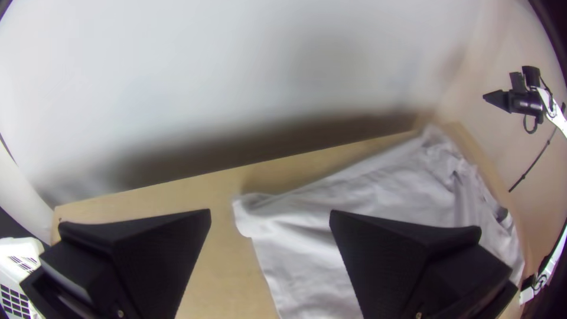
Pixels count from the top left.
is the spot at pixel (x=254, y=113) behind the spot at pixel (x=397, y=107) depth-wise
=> No
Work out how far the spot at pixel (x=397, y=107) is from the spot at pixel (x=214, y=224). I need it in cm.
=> Roughly 77.7 cm
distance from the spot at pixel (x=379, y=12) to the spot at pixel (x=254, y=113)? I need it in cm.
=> Roughly 41.7 cm
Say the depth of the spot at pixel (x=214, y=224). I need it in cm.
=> Roughly 23.0 cm
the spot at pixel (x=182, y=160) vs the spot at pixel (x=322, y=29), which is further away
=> The spot at pixel (x=182, y=160)
